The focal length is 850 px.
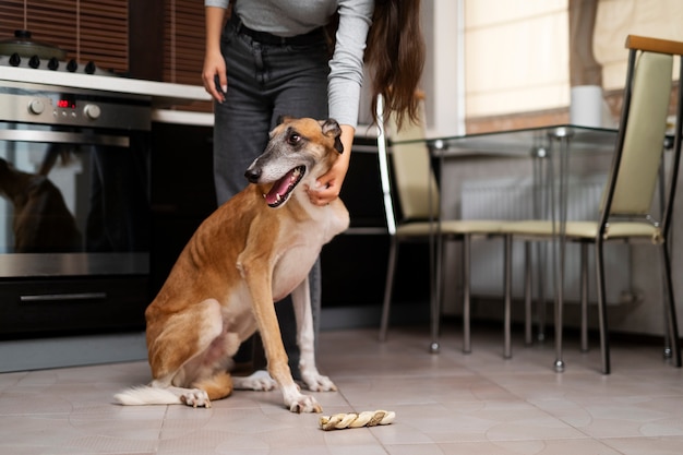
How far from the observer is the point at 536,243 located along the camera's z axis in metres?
4.04

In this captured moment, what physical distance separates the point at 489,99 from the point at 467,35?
1.33 ft

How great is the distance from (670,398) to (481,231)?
115 centimetres

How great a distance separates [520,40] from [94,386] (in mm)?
2852

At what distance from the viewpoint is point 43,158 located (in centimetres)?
308

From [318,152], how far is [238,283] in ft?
1.53

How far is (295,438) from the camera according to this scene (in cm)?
198

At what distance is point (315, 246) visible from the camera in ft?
7.90

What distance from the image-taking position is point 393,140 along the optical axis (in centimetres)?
385

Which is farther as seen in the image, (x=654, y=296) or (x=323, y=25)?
(x=654, y=296)

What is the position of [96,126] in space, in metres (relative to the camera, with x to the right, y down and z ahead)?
(-0.91, -0.38, 3.16)

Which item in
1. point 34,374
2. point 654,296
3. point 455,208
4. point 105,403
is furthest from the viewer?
point 455,208

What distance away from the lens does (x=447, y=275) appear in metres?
4.63

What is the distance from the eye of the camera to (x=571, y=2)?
4145 mm

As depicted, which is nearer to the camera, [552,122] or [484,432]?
[484,432]

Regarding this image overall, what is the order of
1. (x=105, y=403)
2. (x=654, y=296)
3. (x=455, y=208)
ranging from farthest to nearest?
(x=455, y=208) > (x=654, y=296) > (x=105, y=403)

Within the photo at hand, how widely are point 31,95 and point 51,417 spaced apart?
4.24 feet

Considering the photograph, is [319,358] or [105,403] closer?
[105,403]

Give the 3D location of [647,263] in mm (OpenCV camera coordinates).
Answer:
(1332, 157, 3715)

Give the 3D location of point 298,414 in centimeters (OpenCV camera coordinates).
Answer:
(-11, 49, 224)

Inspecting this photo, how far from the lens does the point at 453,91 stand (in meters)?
4.79

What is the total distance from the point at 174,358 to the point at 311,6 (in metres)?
1.08

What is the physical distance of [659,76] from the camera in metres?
2.91
